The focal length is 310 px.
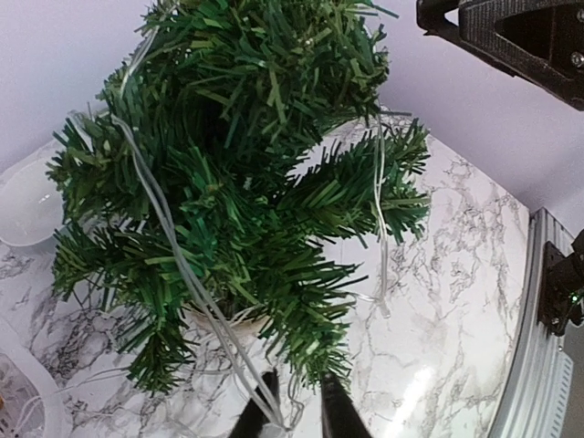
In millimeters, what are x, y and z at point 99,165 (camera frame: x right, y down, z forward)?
(-65, -20, 86)

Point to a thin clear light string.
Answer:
(164, 227)

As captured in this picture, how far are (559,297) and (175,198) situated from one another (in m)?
0.58

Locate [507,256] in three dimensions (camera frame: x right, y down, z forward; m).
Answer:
(0.340, 0.051, 0.418)

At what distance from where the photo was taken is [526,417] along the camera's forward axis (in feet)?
0.88

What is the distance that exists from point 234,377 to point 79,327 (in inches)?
6.28

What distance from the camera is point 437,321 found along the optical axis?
326mm

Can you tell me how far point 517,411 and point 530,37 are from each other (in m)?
0.41

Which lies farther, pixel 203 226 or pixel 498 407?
pixel 498 407

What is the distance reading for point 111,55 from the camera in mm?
367

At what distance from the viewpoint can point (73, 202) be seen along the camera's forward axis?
97mm

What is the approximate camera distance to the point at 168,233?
8.7 centimetres

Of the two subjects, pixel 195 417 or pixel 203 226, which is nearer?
pixel 203 226

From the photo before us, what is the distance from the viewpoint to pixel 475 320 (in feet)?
1.10

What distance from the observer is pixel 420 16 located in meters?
0.12

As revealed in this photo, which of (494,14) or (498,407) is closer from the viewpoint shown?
(494,14)

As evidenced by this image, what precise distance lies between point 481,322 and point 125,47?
25.69 inches

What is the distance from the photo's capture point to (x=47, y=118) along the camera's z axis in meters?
0.34

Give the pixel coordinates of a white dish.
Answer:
(23, 205)
